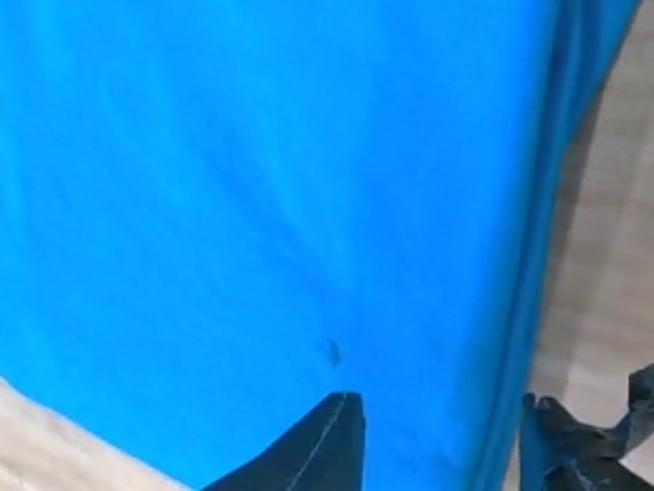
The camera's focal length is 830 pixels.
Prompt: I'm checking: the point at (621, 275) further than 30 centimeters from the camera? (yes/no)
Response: No.

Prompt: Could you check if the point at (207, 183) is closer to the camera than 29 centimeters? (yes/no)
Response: Yes.

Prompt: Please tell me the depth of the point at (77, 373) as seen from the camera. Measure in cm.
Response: 23.9 centimeters.

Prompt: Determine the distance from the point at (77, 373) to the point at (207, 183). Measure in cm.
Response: 7.3 centimeters.

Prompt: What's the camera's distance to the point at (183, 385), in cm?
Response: 21.6 centimeters.

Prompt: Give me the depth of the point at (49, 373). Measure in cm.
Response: 24.5 centimeters.

